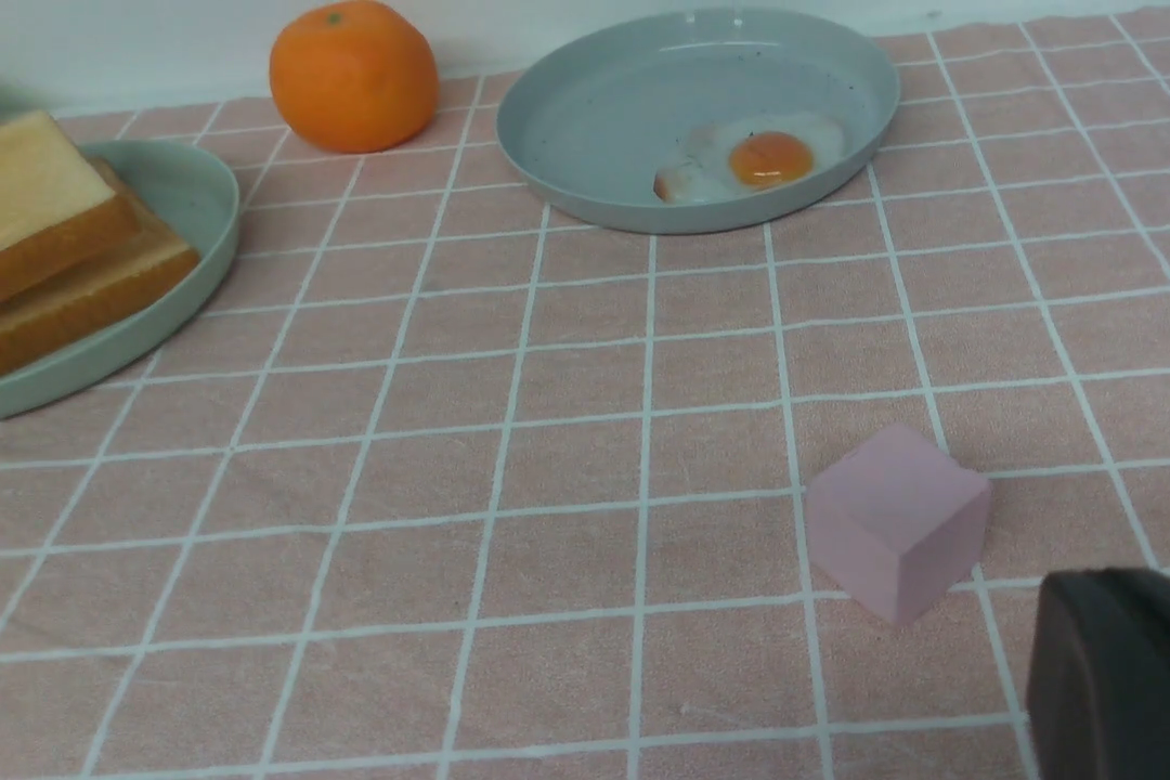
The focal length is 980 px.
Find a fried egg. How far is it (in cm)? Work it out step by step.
Location: (759, 159)
Endpoints: (655, 174), (845, 136)
Apparent size = √((845 − 655)² + (174 − 136)²) = 194 px
Actual size ≈ 8.6 cm
Depth = focal length × actual size / apparent size = 980 × 8.6 / 194 = 43.4 cm
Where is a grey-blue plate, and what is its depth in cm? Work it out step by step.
Location: (608, 119)
Endpoints: (499, 144), (899, 99)
Apparent size = √((899 − 499)² + (144 − 99)²) = 403 px
Actual size ≈ 18.3 cm
Depth = focal length × actual size / apparent size = 980 × 18.3 / 403 = 44.5 cm
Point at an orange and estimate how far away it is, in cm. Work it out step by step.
Location: (353, 74)
Endpoints: (276, 104), (431, 52)
Apparent size = √((431 − 276)² + (104 − 52)²) = 163 px
Actual size ≈ 7.7 cm
Depth = focal length × actual size / apparent size = 980 × 7.7 / 163 = 46.3 cm
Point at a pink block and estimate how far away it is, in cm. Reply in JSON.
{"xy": [897, 520], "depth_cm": 23.0}
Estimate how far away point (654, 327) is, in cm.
36.7
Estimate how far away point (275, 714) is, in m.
0.26
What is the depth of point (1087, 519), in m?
0.28
